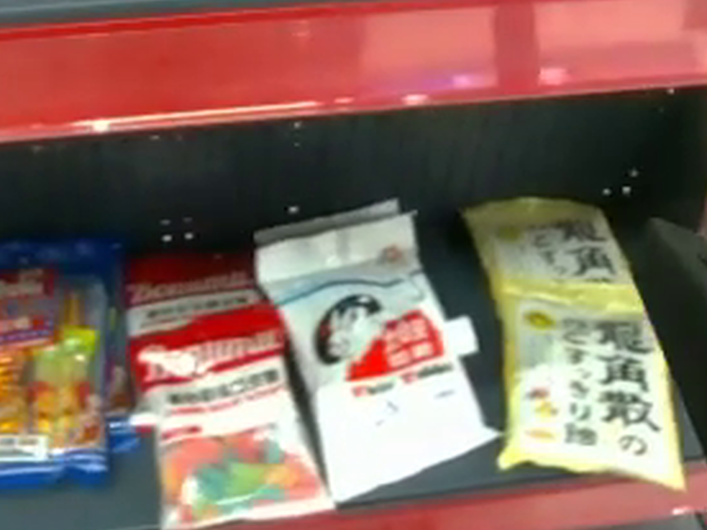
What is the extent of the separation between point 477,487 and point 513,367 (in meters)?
0.11

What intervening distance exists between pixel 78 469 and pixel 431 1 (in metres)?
0.43

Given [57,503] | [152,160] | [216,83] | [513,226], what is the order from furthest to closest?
[513,226]
[152,160]
[57,503]
[216,83]

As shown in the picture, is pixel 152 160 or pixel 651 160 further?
pixel 651 160

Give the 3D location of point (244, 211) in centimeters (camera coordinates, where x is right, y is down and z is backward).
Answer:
(-10.2, -4.8, -77.2)

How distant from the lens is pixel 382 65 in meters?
0.32

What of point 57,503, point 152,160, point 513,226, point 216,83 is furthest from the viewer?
point 513,226

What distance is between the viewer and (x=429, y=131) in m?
0.76

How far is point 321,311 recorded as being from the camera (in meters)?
0.68

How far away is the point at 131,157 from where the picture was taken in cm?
70.0

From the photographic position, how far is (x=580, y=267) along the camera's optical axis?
2.551ft

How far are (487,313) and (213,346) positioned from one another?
24.8cm

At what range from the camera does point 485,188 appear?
0.82 meters

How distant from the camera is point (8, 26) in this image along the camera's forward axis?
11.29 inches

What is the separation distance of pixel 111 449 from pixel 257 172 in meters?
0.27

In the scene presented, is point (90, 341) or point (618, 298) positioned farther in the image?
point (618, 298)

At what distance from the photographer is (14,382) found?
0.62 meters

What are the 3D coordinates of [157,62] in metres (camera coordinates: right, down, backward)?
(-0.071, -0.073, -0.300)

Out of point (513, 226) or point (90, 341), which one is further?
point (513, 226)

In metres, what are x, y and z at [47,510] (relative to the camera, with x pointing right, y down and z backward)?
(-0.222, 0.179, -0.582)

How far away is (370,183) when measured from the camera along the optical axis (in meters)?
0.78

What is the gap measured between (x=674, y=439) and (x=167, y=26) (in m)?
0.52

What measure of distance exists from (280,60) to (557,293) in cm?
49.8
